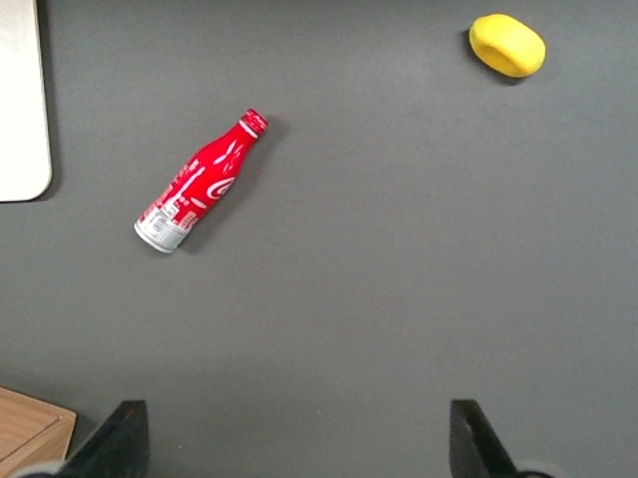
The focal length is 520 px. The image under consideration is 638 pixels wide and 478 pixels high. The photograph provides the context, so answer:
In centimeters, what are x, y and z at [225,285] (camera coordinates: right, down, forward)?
(-11.2, 5.6, 61.8)

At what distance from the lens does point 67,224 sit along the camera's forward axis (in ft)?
2.036

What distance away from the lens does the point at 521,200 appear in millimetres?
589

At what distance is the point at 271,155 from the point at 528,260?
0.324 meters

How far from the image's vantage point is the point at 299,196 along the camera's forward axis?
1.979 ft

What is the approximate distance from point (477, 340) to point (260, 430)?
285 millimetres

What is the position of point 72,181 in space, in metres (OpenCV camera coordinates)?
(-0.295, -0.069, 0.615)

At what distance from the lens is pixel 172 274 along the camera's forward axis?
2.034ft

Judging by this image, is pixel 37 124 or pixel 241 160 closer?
pixel 241 160

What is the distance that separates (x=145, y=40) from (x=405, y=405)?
0.531 metres

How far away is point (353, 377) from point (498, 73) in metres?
0.392

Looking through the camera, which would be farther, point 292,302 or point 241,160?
point 292,302

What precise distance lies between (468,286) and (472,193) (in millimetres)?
109

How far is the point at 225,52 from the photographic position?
1.942 feet

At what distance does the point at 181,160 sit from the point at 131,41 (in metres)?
0.149

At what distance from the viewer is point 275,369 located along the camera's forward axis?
624 millimetres

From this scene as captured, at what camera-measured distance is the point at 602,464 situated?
0.614 m

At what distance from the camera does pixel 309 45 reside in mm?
586

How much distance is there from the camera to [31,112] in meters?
0.609

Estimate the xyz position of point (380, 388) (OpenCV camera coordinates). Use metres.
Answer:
(0.074, 0.180, 0.619)
